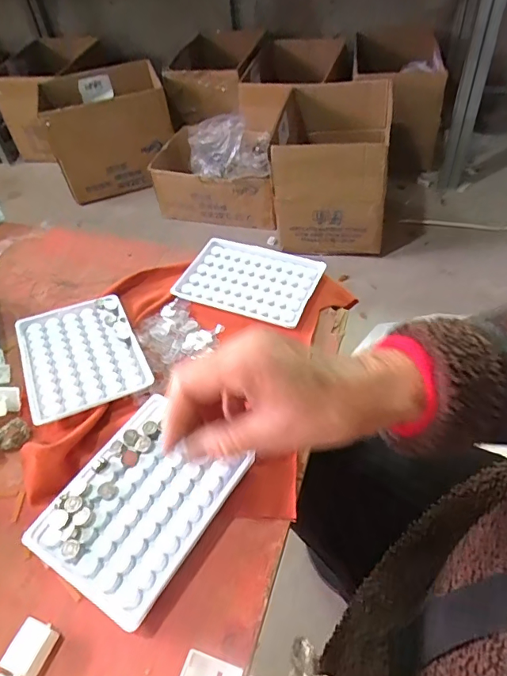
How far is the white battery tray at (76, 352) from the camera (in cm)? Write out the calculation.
Endpoints: (24, 383), (139, 344)
Real size ≈ 10.6 cm
Size in pixels = √((139 − 24)² + (383 − 344)²) = 121 px
Focal length ≈ 470 px
Distance = focal length × real size / size in pixels = 470 × 10.6 / 121 = 41.2 cm
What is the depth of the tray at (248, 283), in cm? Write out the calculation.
Endpoints: (190, 263), (311, 297)
Real size ≈ 12.5 cm
Size in pixels = √((311 − 190)² + (297 − 263)²) = 126 px
Distance = focal length × real size / size in pixels = 470 × 12.5 / 126 = 46.6 cm
